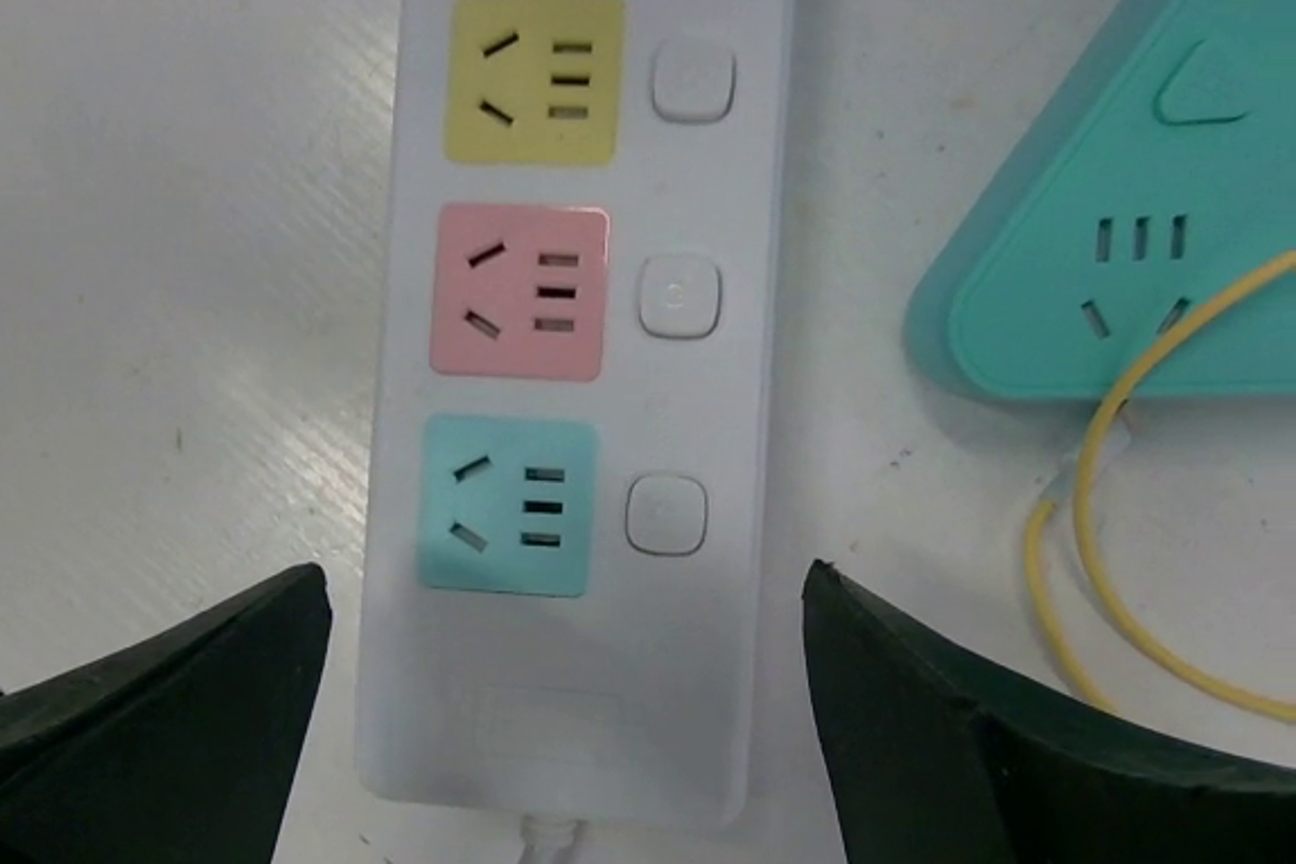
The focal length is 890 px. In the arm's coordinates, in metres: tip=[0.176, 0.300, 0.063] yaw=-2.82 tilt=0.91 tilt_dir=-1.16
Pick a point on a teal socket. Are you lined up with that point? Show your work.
Teal socket: pixel (506, 508)
Where the gripper would land if it went straight down: (578, 580)
Offset right in the picture ≈ -0.014 m
Offset up in the picture ≈ 0.014 m
Picture right, in the arm's axes = (cos(yaw), sin(yaw)) = (cos(-2.82), sin(-2.82)) = (-0.949, -0.316)
Picture up, in the arm's axes = (-sin(yaw), cos(yaw)) = (0.316, -0.949)
Move = offset right · picture right + offset up · picture up = -0.014 · (-0.949, -0.316) + 0.014 · (0.316, -0.949) = (0.018, -0.009) m
Target = tip + move = (0.176, 0.300) + (0.018, -0.009) = (0.194, 0.291) m
Distance to move = √(0.018² + (-0.009)²) = 0.02012 m
Lined up (within 0.02 m)? 0.02012 ≥ 0.02, so no
